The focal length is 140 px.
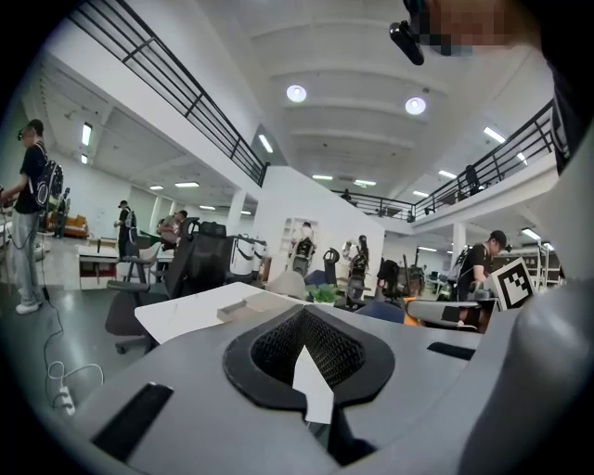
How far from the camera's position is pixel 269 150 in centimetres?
533.2

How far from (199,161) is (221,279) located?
7.692ft

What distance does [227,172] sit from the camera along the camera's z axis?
286.4 centimetres

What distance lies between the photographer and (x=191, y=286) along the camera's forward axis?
1260mm

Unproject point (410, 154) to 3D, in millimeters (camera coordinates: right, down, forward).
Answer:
(4789, -3634, 4656)

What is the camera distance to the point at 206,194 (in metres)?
4.882

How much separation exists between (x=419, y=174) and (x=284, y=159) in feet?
21.199

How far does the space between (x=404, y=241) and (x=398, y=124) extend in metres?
4.979

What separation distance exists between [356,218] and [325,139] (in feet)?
13.075

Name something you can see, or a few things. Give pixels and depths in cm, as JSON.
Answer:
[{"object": "box", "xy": [243, 306], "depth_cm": 58.8}]

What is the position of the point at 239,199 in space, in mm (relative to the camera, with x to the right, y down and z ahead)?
(-1624, -1013, 3520)

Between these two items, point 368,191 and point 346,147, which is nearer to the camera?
point 346,147

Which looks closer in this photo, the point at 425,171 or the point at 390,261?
the point at 390,261

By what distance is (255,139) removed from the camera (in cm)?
484.8

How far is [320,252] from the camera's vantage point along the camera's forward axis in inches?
147.78

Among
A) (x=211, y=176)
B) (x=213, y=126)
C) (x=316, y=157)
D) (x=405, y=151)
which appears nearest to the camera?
(x=213, y=126)

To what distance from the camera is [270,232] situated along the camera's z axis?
4.012 metres

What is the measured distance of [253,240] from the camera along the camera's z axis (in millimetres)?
3207
